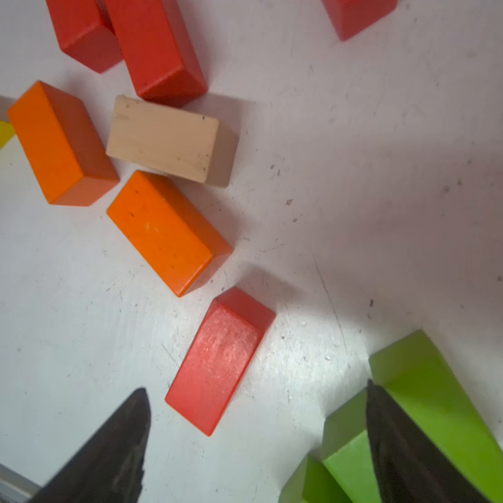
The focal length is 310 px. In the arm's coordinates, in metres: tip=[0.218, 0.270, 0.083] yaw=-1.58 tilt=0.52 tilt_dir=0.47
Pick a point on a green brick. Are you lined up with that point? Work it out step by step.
Green brick: pixel (310, 486)
Going straight down, the gripper lands at: (298, 329)
Offset right in the image ≈ 0.009 m
Offset up in the image ≈ -0.066 m
Image right, in the arm's axes = (cos(yaw), sin(yaw)) = (cos(-1.58), sin(-1.58)) = (-0.009, -1.000)
Image up, in the arm's axes = (-sin(yaw), cos(yaw)) = (1.000, -0.009)
Move = offset right · image right + offset up · image up = 0.009 · (-0.009, -1.000) + (-0.066) · (1.000, -0.009) = (-0.066, -0.008) m
Goal = tip + move = (0.218, 0.270) + (-0.066, -0.008) = (0.152, 0.262) m
Length of the move = √((-0.066)² + (-0.008)²) = 0.066 m
Lined up (within 0.02 m)? 0.066 ≥ 0.02, so no
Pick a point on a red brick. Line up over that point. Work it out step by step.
Red brick: pixel (237, 320)
Going straight down, the gripper lands at: (298, 329)
Offset right in the image ≈ -0.025 m
Offset up in the image ≈ 0.010 m
Image right, in the arm's axes = (cos(yaw), sin(yaw)) = (cos(-1.58), sin(-1.58)) = (-0.009, -1.000)
Image up, in the arm's axes = (-sin(yaw), cos(yaw)) = (1.000, -0.009)
Move = offset right · image right + offset up · image up = -0.025 · (-0.009, -1.000) + 0.010 · (1.000, -0.009) = (0.010, 0.025) m
Goal = tip + move = (0.218, 0.270) + (0.010, 0.025) = (0.228, 0.295) m
Length of the move = √(0.010² + 0.025²) = 0.027 m
Lined up to begin with (within 0.02 m)? 0.027 ≥ 0.02, so no
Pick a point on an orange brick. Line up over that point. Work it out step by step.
Orange brick: pixel (74, 171)
Going straight down, the gripper lands at: (298, 329)
Offset right in the image ≈ -0.118 m
Offset up in the image ≈ 0.079 m
Image right, in the arm's axes = (cos(yaw), sin(yaw)) = (cos(-1.58), sin(-1.58)) = (-0.009, -1.000)
Image up, in the arm's axes = (-sin(yaw), cos(yaw)) = (1.000, -0.009)
Move = offset right · image right + offset up · image up = -0.118 · (-0.009, -1.000) + 0.079 · (1.000, -0.009) = (0.080, 0.117) m
Goal = tip + move = (0.218, 0.270) + (0.080, 0.117) = (0.298, 0.387) m
Length of the move = √(0.080² + 0.117²) = 0.142 m
Lined up to begin with (within 0.02 m)? 0.142 ≥ 0.02, so no
